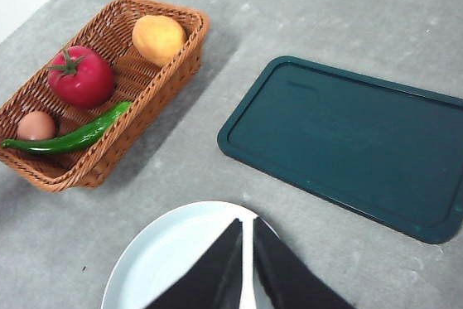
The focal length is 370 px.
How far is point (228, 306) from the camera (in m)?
0.088
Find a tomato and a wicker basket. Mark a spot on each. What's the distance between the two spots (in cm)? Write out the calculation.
Tomato: at (80, 77), depth ≈ 48.8 cm
Wicker basket: at (170, 75), depth ≈ 45.4 cm
Difference across the image ≈ 12.3 cm
Depth difference = 48.8 - 45.4 = 3.4 cm
Distance = √(difference across the image² + depth difference²) = √(12.3² + 3.4²) = 12.8 cm
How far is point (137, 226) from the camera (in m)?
0.414
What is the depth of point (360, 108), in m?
0.423
